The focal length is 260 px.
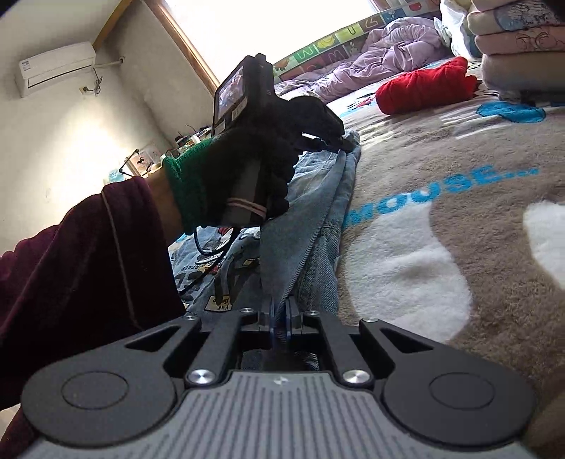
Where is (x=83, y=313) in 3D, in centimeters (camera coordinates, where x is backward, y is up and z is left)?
(-15.1, -5.6, 14.6)

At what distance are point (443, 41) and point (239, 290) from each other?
60.03 inches

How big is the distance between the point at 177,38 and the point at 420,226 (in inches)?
98.67

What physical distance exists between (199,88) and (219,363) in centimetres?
242.0

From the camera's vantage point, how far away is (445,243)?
14.6cm

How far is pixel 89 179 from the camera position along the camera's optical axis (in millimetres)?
1674

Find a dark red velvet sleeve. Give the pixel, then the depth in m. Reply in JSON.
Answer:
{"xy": [71, 268], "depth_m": 0.145}

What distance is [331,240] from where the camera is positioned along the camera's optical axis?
0.663ft

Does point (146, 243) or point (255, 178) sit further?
point (255, 178)

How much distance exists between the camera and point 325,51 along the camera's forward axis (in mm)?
1468

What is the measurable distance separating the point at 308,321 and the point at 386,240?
0.365 ft

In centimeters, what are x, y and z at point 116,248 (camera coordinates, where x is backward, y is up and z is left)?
(-16.7, -0.7, 12.0)

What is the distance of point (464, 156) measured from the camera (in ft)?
0.655

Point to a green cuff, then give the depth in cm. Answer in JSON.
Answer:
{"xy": [187, 181], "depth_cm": 20.8}

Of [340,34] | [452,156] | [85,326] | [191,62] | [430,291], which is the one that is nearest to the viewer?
[430,291]

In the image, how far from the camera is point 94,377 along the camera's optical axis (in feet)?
0.146

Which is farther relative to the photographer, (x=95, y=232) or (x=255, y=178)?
(x=255, y=178)

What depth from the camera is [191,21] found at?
5.251ft

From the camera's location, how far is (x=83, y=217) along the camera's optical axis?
6.16 inches
